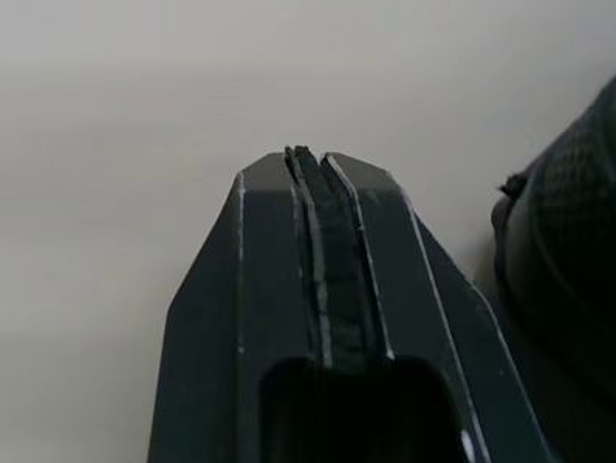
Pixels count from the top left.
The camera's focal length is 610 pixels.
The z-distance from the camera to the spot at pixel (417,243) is 6.7 cm.
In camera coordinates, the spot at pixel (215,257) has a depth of 6.5 cm.
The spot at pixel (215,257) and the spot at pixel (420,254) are 2.2 cm apart.
